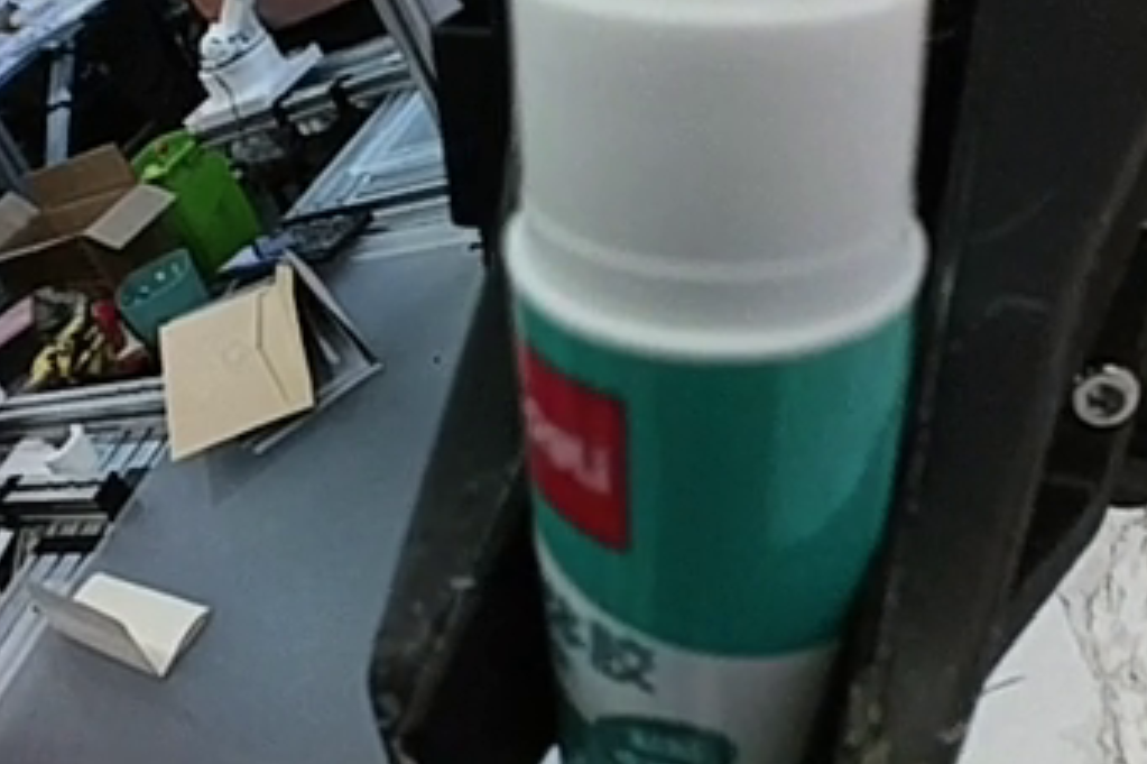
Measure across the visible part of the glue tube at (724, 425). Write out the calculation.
Physical size ≈ 1.8 cm
Edges: (527, 423), (900, 427)
Apparent size = √((900 - 527)² + (427 - 423)²) = 373 px
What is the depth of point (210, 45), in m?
1.41
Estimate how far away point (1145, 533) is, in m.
0.47
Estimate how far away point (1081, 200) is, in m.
0.07
